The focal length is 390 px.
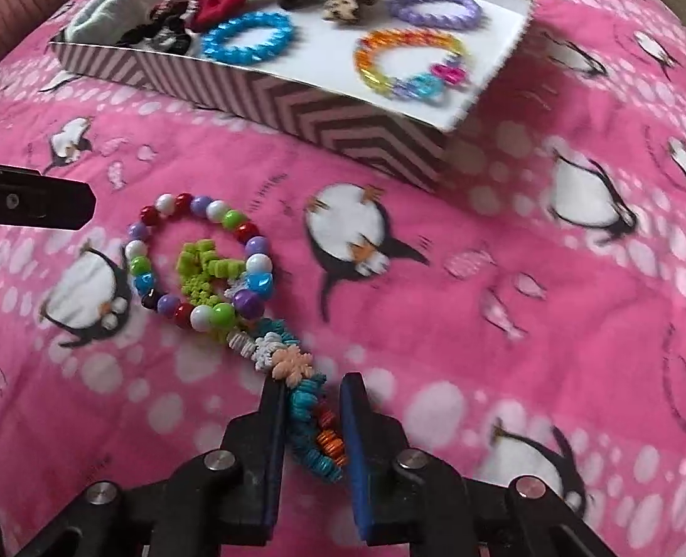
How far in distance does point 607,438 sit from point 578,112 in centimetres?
17.6

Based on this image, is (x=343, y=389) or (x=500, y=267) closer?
(x=343, y=389)

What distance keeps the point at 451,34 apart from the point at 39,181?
0.25 meters

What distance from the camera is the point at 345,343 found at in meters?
0.13

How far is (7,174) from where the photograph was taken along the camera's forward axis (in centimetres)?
8.7

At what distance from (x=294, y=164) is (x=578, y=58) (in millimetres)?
229

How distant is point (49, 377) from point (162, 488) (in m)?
0.11

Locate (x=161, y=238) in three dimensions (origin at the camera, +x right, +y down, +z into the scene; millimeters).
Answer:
(-78, -18, 154)

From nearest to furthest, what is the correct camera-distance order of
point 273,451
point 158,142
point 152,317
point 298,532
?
point 273,451
point 298,532
point 152,317
point 158,142

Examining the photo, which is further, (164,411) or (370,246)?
(370,246)

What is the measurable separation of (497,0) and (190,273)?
0.30 meters

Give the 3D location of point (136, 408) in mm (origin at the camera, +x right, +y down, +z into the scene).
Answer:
(-75, 48, 122)

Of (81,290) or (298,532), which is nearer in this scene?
(298,532)

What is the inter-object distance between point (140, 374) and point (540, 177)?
7.55 inches

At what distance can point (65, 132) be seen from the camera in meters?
0.20

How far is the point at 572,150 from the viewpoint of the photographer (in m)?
0.17

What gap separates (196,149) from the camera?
0.18 m

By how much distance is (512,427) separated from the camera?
0.383 ft

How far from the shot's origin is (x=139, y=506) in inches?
2.37

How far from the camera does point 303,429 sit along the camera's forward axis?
0.364 feet

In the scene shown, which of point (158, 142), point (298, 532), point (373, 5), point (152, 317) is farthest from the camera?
point (373, 5)

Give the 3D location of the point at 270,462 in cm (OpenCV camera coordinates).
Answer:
(-1.5, 4.0, 7.6)

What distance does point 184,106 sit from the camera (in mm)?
192
